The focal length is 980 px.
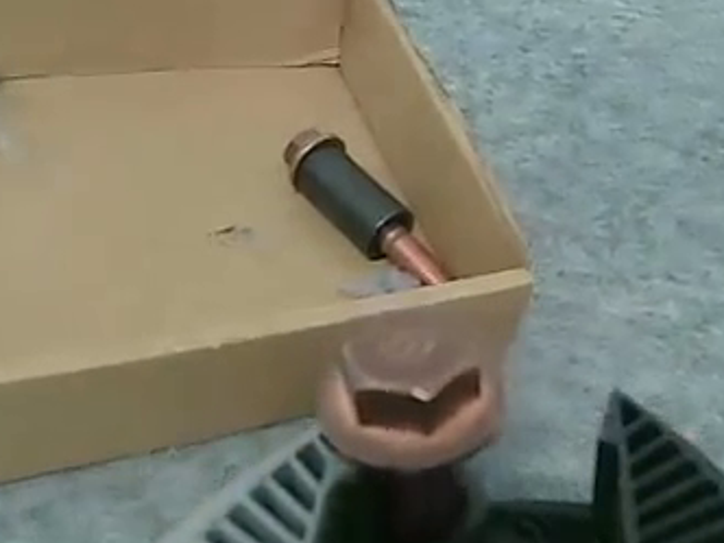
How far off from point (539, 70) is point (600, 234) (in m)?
0.09

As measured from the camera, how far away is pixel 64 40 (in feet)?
1.11

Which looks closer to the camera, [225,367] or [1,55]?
[225,367]

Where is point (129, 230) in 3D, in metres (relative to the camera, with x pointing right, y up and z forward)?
(-0.068, 0.012, 0.303)

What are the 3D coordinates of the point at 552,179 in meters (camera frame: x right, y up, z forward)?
(0.066, 0.032, 0.338)

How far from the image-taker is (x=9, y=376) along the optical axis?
0.727ft

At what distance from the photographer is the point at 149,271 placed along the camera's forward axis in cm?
29.2

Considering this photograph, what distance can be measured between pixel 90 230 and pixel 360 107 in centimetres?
10.1

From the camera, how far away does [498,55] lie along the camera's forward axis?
0.38 meters

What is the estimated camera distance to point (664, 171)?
0.34 metres

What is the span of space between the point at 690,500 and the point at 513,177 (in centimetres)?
24.0

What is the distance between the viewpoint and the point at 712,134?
35.7cm

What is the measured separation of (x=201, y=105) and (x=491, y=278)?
0.14m

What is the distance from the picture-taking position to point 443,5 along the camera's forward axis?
1.322 ft

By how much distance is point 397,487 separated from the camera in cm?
11.7

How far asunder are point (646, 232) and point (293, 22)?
14.3 cm

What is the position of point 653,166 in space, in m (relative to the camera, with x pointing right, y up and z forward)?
(0.104, 0.038, 0.345)

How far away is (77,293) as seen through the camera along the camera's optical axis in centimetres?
28.5

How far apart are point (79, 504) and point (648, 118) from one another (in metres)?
0.24

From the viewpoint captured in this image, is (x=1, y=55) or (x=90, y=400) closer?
(x=90, y=400)
